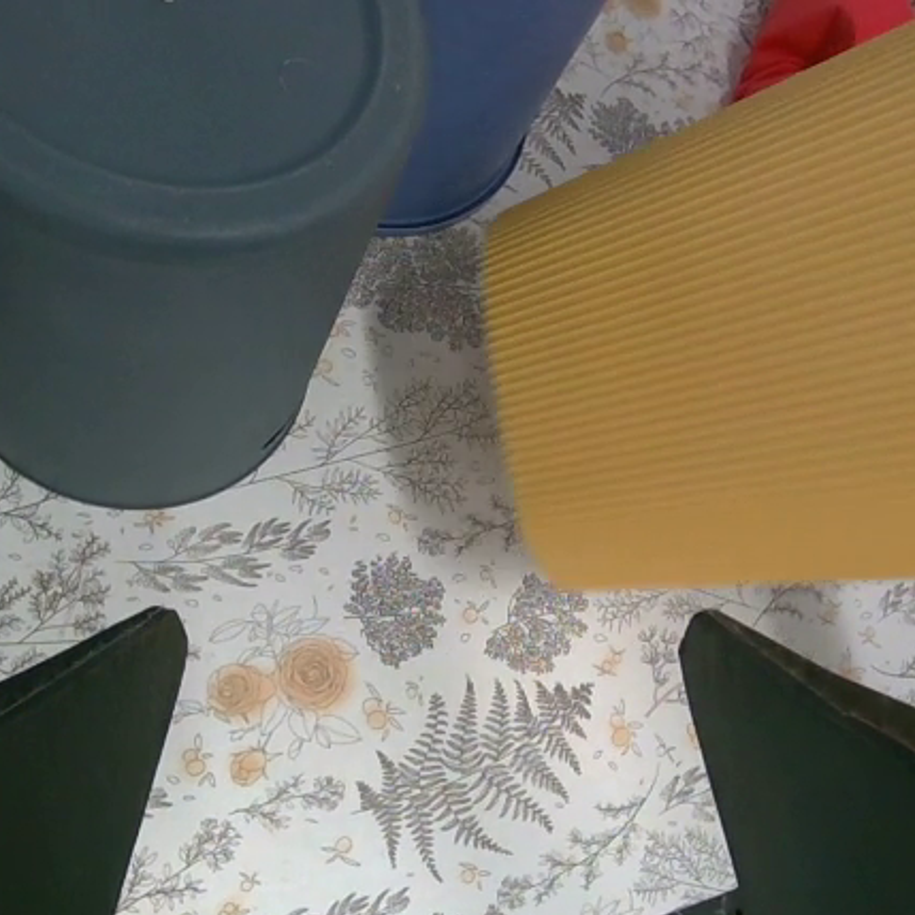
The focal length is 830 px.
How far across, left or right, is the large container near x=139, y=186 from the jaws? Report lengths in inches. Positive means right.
-3.0
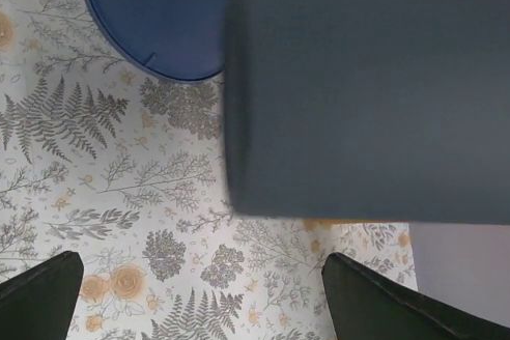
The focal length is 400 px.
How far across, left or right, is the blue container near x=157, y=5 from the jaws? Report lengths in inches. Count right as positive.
-2.1
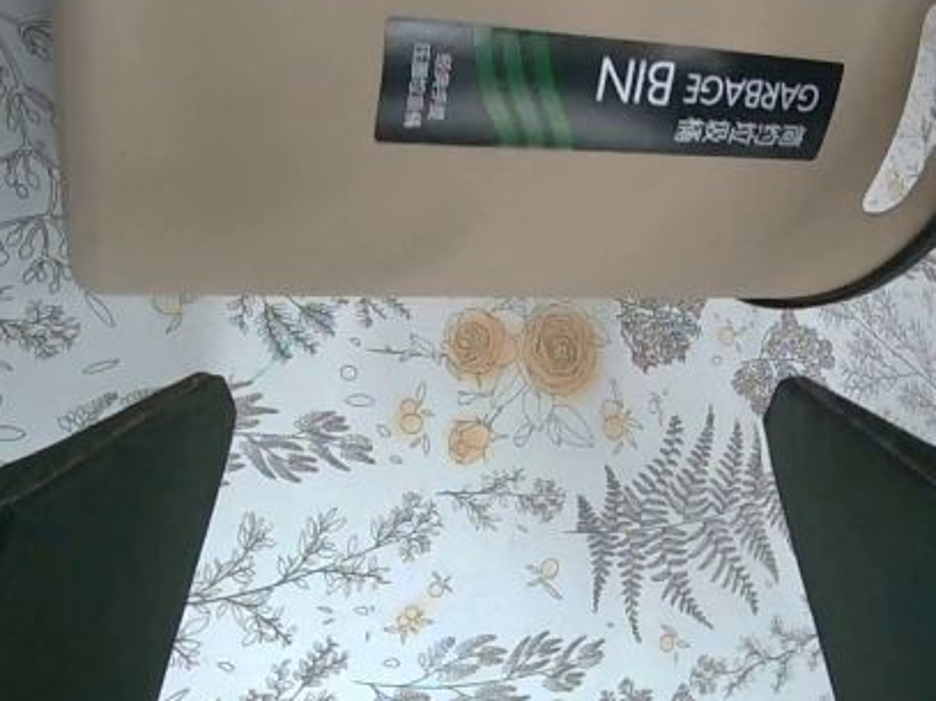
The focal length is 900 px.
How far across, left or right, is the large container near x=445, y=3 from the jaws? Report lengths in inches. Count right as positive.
-0.4
